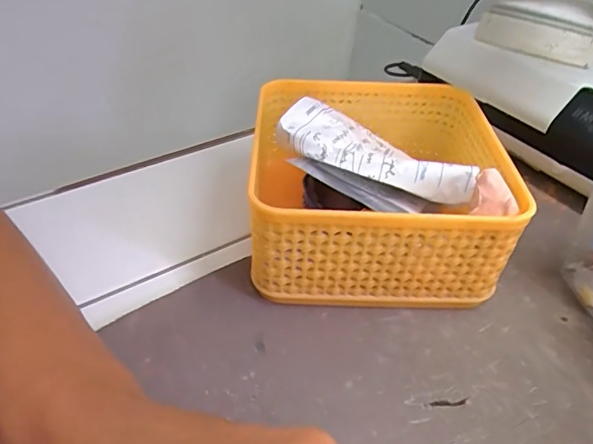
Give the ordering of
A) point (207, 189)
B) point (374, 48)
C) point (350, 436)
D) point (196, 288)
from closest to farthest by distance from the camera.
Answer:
point (350, 436) < point (196, 288) < point (207, 189) < point (374, 48)

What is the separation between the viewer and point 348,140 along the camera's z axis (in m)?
0.250

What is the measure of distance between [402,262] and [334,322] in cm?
4.6

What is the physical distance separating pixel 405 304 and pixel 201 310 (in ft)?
0.344

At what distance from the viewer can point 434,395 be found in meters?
0.209

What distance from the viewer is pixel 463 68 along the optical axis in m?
0.346

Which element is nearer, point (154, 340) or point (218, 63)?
point (154, 340)

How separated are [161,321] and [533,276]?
0.204m

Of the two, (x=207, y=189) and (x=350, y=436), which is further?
(x=207, y=189)

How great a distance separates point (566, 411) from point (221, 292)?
170mm

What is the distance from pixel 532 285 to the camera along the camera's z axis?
26.0 cm

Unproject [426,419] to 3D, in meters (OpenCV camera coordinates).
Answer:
(0.056, 0.085, 0.202)

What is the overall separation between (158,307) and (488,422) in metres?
0.163

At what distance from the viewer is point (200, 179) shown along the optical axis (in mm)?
378

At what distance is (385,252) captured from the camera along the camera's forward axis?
0.713ft

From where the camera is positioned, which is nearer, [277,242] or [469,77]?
[277,242]

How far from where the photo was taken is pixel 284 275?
22.9cm

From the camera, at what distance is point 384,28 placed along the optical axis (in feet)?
1.866

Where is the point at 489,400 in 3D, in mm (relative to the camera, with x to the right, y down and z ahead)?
(86, 79, 208)

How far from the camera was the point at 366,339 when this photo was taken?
0.230 m

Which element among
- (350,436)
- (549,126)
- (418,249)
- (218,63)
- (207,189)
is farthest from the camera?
(218,63)

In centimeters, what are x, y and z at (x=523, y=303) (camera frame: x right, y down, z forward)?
(12.2, 4.3, 25.1)

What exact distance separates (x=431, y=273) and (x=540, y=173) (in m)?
0.159
